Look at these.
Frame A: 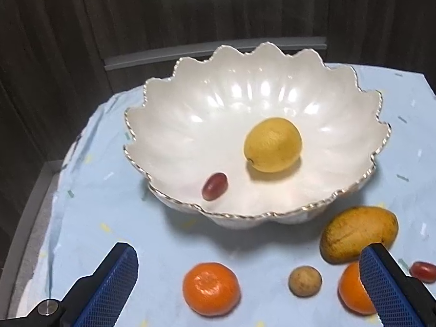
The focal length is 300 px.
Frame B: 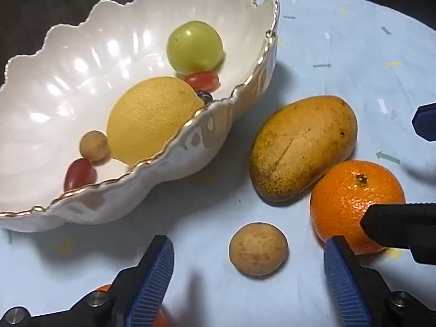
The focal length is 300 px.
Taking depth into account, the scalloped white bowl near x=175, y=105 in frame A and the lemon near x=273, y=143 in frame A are 153 millimetres apart.
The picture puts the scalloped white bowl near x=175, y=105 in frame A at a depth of 371 millimetres.
